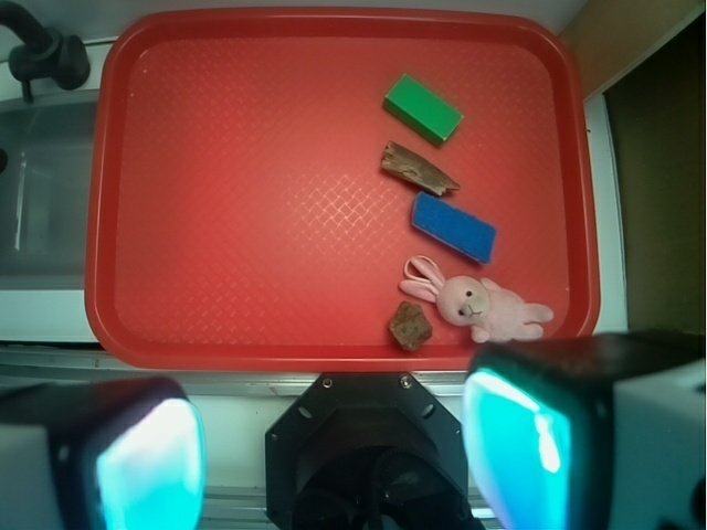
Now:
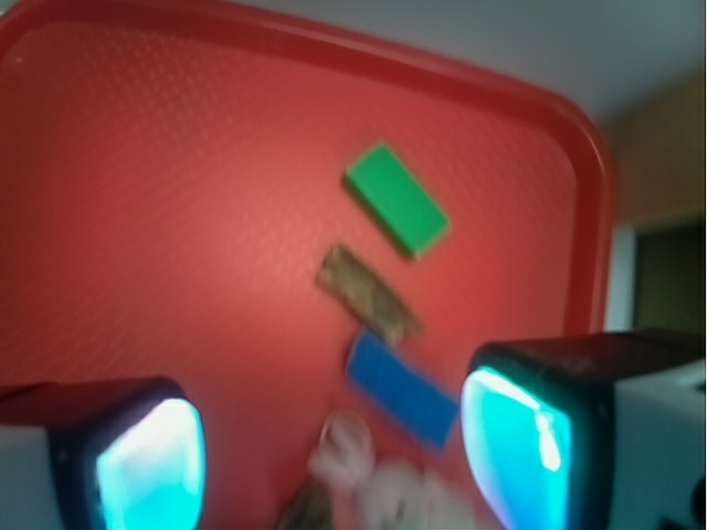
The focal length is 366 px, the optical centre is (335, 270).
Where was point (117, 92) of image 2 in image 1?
[223, 80]
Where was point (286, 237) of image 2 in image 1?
[354, 149]
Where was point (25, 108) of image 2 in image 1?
[163, 102]
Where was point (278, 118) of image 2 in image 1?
[331, 75]
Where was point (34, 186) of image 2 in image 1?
[183, 149]
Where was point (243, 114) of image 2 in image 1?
[308, 77]
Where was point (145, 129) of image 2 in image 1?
[247, 100]
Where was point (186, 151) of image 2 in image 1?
[276, 108]
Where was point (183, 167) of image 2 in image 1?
[277, 118]
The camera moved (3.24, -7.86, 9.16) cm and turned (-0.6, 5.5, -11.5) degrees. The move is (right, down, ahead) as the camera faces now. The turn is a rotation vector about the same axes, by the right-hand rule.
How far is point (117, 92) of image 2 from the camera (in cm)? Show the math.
Same point in image 1: (223, 80)
Lens distortion: too large to triangulate
Estimated depth ≈ 18.7 cm
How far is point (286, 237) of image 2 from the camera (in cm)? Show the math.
Same point in image 1: (354, 149)
Lens distortion: small
Without the rotation = (354, 149) rotated by (0.6, -5.5, 11.5) degrees = (343, 148)
Parallax in y = 148 − 237 = -89 px
Pixels from centre = 148 − 270 = -122 px
Depth = (focal length × move down − pixels from centre × move ahead) ÷ parallax = (366 × (-7.86) − (-122) × 9.16) ÷ (-89) = (-2876.76 − (-1117.52)) ÷ (-89) = -1759.24 ÷ (-89) = 19.8 cm
